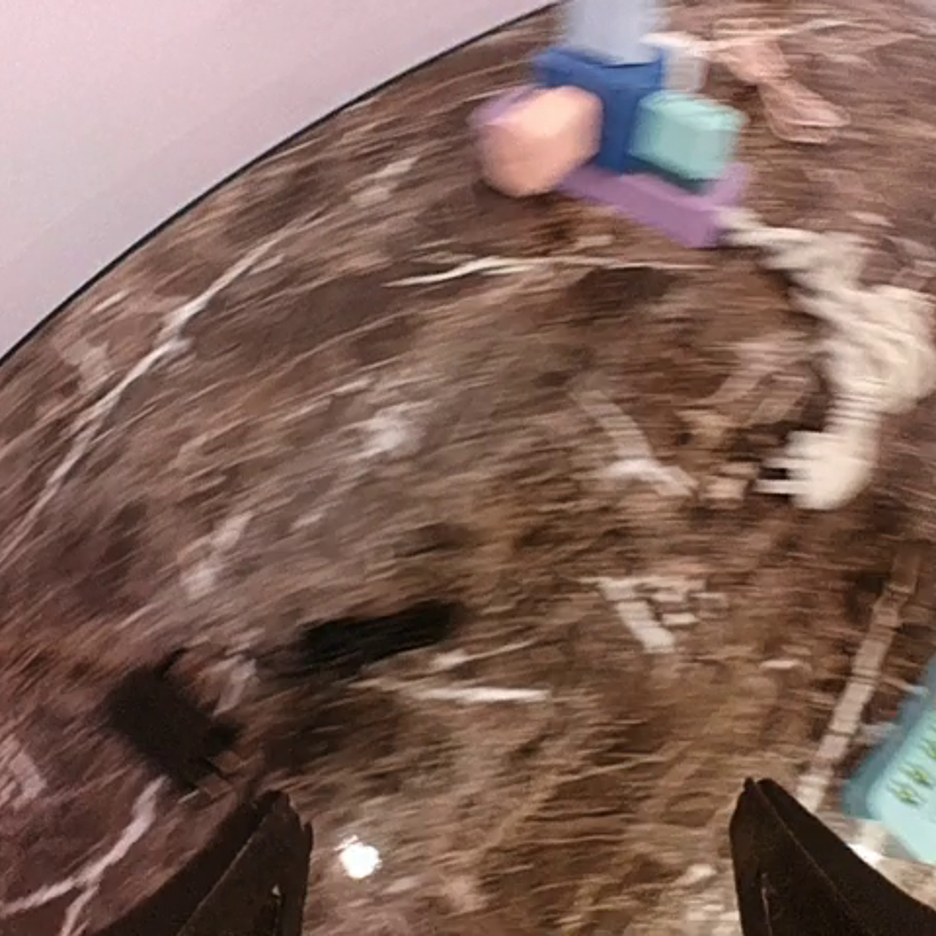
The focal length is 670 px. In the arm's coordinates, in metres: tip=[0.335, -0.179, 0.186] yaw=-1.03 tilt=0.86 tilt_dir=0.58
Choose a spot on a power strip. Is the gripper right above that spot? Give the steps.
Power strip: pixel (911, 784)
Where the gripper would land: (537, 789)
Gap right in the image ~ 0.147 m
Gap up in the image ~ -0.014 m
Image right, in the arm's axes = (cos(yaw), sin(yaw)) = (cos(-1.03), sin(-1.03)) = (0.515, -0.857)
Image up, in the arm's axes = (-sin(yaw), cos(yaw)) = (0.857, 0.515)
Move = gap right * image right + gap up * image up = 0.147 * (0.515, -0.857) + (-0.014) * (0.857, 0.515) = (0.064, -0.133) m
Target = tip + move = (0.335, -0.179) + (0.064, -0.133) = (0.399, -0.312) m
Distance to move = sqrt(0.064**2 + (-0.133)**2) = 0.148 m
Lined up (within 0.02 m)? 0.148 >= 0.02, so no
